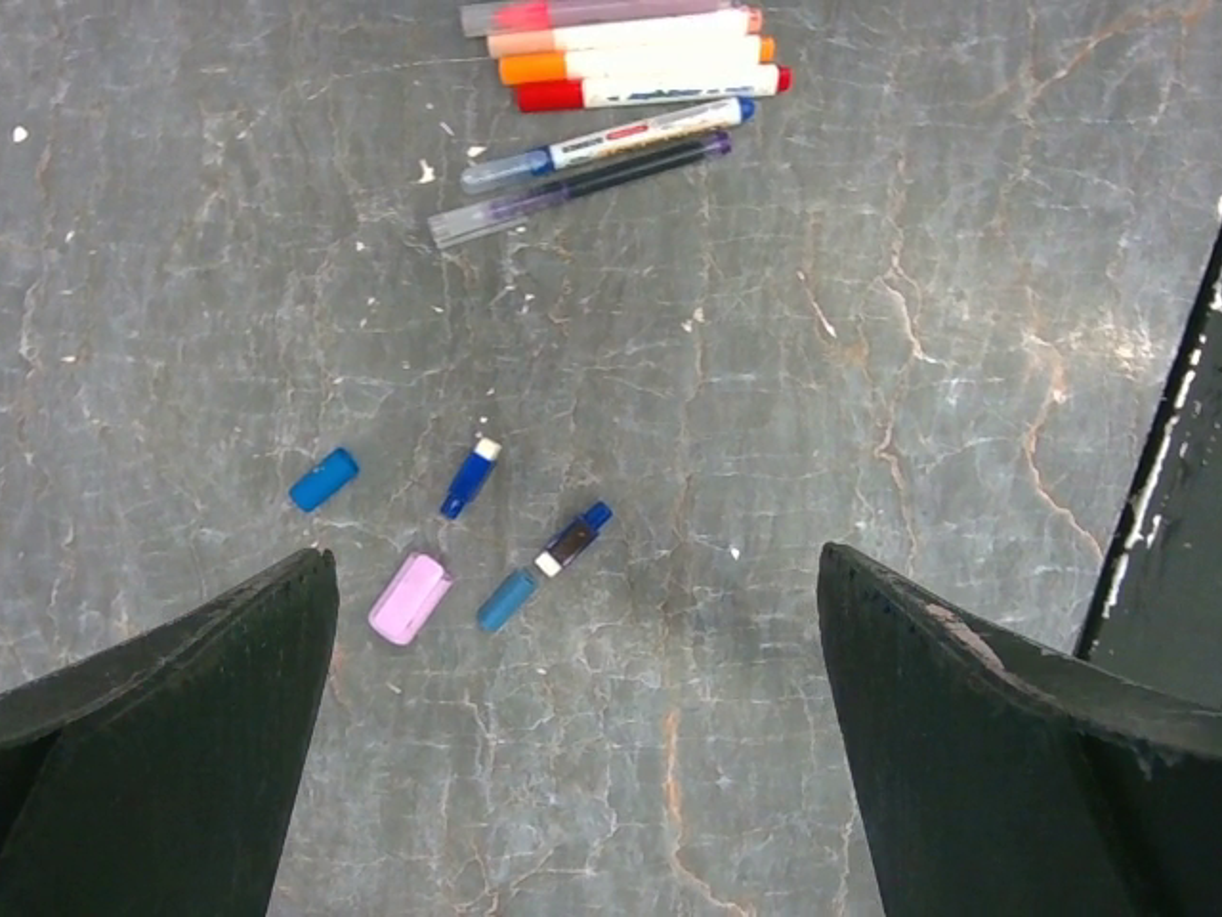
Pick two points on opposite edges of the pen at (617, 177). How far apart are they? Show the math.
Physical size ~ 14.1 cm
Opposite edges: (431, 234), (729, 143)
Size in pixels = sqrt((729 - 431)**2 + (234 - 143)**2) = 312 px
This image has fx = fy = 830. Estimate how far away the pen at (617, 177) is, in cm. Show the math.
Depth = focal length * physical size / size in pixels = 830 * 14.1 / 312 = 37.5 cm
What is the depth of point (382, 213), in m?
0.39
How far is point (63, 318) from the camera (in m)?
0.40
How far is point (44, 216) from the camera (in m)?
0.40
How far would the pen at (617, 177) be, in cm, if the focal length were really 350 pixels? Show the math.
Depth = focal length * physical size / size in pixels = 350 * 14.1 / 312 = 15.8 cm
